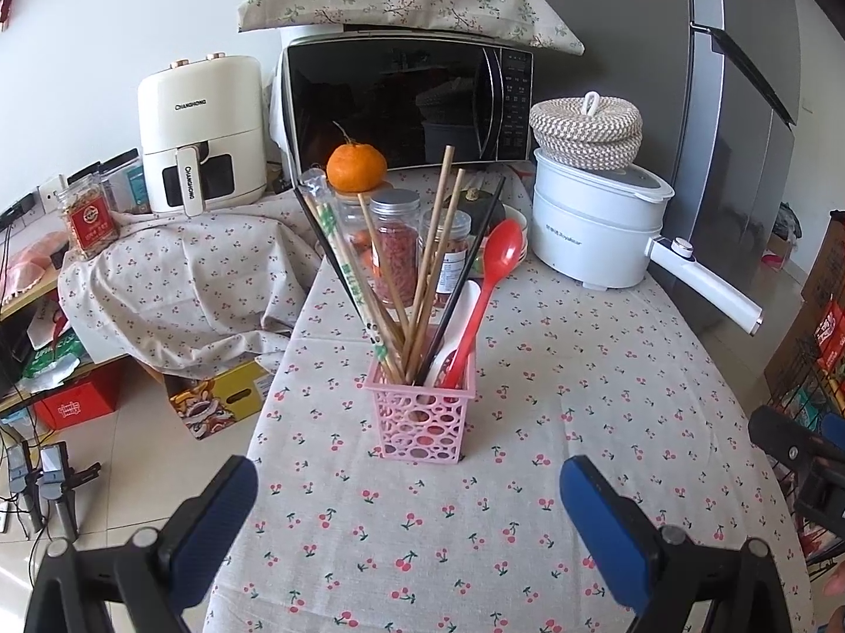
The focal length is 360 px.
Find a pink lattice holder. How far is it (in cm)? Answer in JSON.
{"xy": [421, 422], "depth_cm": 27.7}
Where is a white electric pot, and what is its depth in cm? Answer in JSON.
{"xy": [594, 223], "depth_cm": 43.2}
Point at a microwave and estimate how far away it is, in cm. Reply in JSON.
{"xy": [404, 93], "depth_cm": 47.9}
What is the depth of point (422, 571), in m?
0.24
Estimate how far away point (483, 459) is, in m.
0.32
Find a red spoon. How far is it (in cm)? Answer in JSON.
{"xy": [503, 249], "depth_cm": 24.9}
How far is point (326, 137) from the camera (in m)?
0.48
